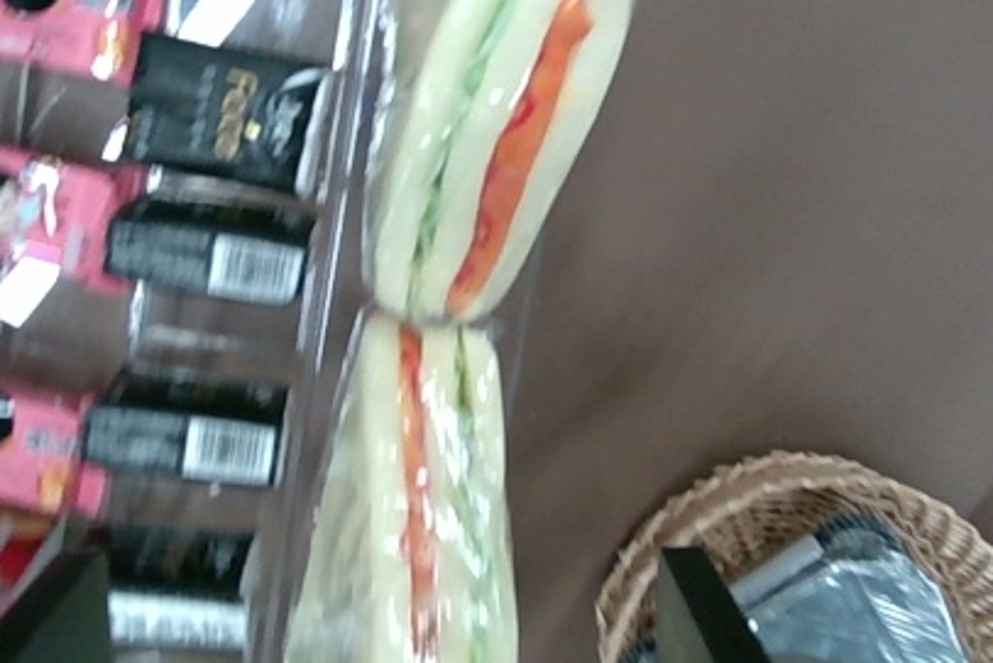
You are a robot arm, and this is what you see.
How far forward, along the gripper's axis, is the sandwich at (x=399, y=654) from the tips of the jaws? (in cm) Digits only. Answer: 10.4
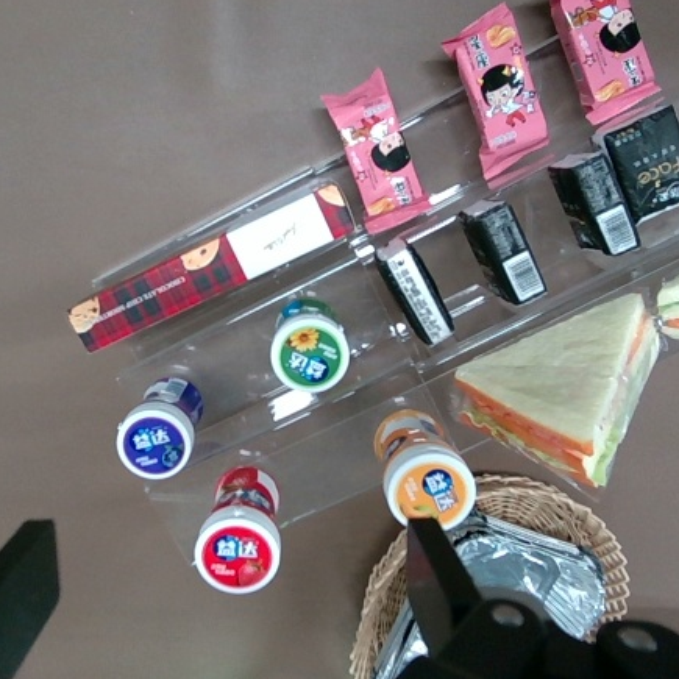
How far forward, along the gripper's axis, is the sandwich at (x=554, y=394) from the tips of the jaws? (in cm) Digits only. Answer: 21.1
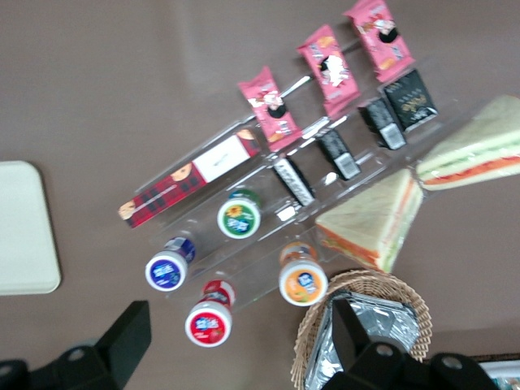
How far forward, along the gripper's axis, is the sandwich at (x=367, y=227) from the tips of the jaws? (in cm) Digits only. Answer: 20.2
